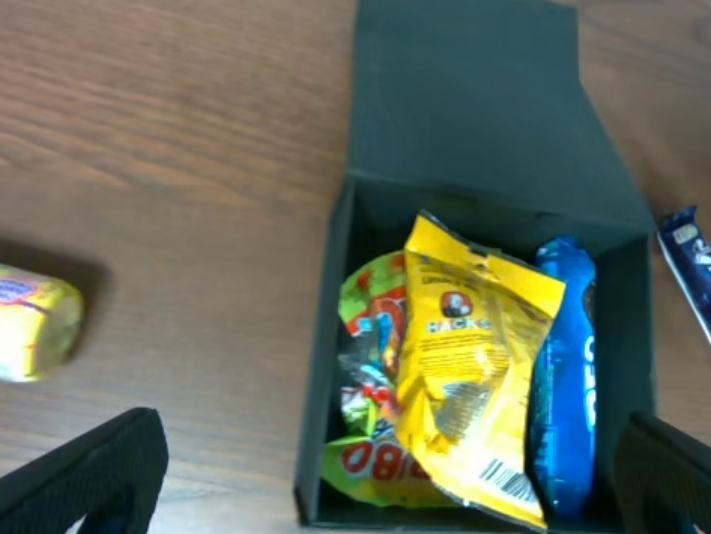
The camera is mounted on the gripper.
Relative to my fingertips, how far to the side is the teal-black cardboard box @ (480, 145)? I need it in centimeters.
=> 6.2 right
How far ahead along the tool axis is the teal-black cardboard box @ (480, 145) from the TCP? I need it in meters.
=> 0.252
